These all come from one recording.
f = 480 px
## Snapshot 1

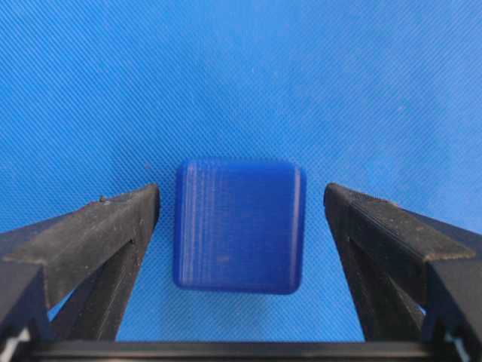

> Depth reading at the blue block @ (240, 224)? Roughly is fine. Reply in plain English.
Around 147 millimeters.
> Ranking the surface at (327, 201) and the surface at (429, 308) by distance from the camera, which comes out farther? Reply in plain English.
The surface at (327, 201) is deeper.
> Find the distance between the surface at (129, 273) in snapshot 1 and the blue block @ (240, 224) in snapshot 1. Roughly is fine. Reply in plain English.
Somewhere around 36 millimeters.
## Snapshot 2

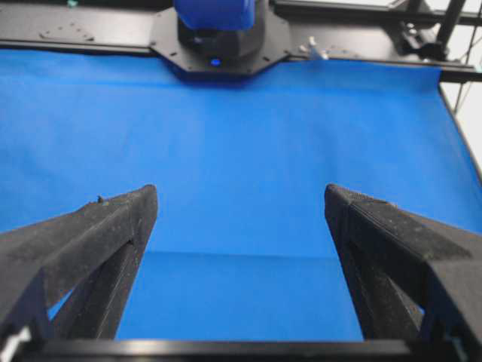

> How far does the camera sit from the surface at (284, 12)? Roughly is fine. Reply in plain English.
791 millimeters or so.
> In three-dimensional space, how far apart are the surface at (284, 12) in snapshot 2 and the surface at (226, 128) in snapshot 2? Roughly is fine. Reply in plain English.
308 millimeters
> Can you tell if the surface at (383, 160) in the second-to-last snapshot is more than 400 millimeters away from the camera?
No.
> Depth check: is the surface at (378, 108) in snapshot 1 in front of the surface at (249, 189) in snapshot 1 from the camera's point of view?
No.
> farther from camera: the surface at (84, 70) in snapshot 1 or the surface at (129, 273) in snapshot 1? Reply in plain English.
The surface at (84, 70) in snapshot 1, it's more distant.
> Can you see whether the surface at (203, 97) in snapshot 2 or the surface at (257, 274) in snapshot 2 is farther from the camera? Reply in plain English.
Farther: the surface at (203, 97) in snapshot 2
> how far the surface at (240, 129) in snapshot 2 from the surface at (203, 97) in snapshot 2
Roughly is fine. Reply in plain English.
Close to 74 millimeters.
